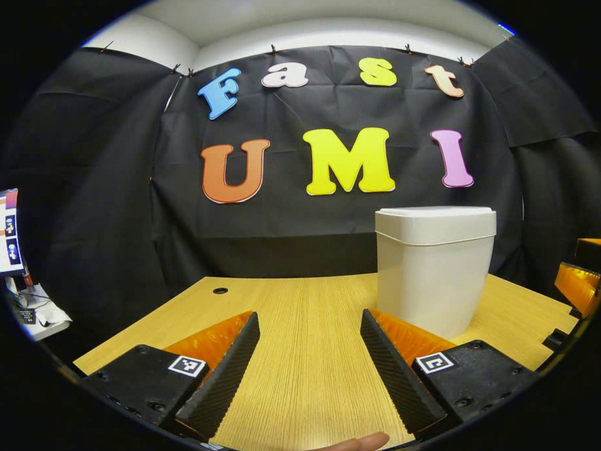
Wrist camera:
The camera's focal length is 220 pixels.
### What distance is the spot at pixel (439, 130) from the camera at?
0.692 m

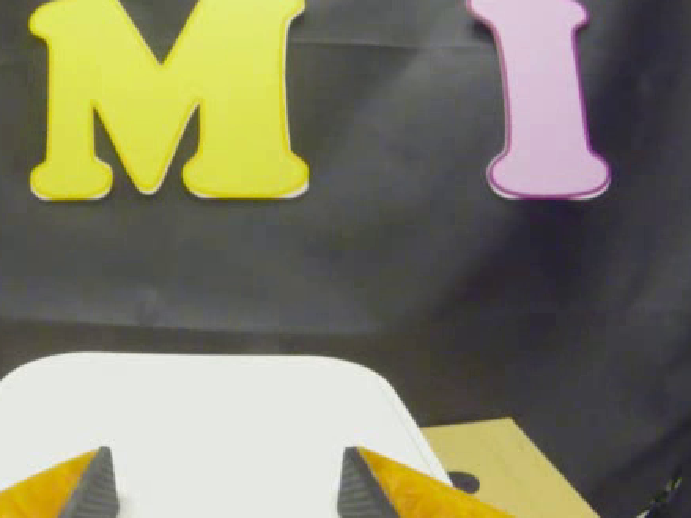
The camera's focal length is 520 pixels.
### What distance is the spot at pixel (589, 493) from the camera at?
0.698 m

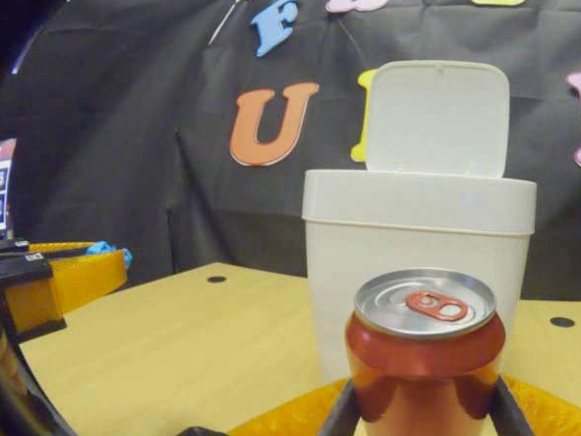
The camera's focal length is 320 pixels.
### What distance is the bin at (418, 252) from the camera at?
0.213 m

